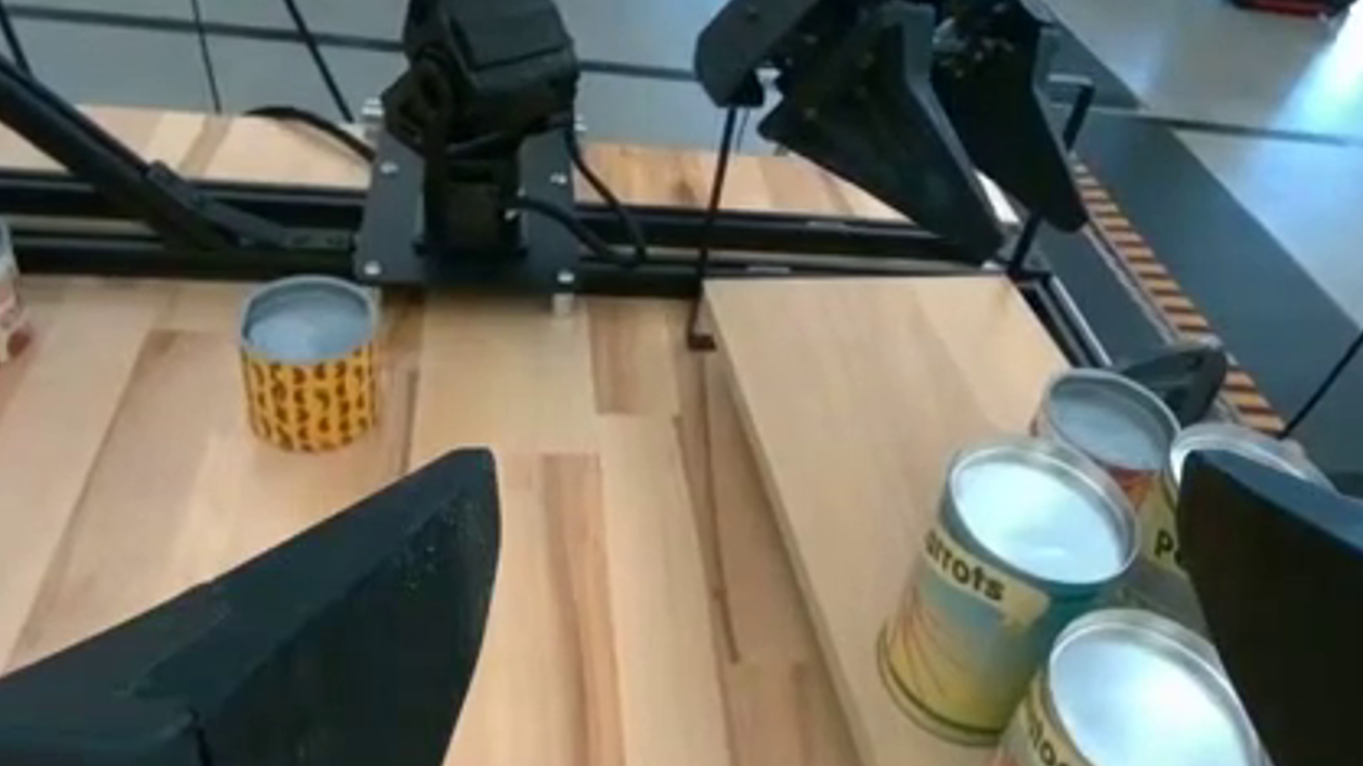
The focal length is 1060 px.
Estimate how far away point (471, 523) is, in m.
0.095
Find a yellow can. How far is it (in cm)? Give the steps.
Position in the image: (311, 314)
Edges: (308, 278), (308, 451)
Size in the image = 451 - 278 = 173 px
True size ~ 8.5 cm
Distance from the camera = focal length * true size / size in the image = 1060 * 8.5 / 173 = 52.1 cm
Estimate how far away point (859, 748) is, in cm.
40.2
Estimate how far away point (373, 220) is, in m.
0.625
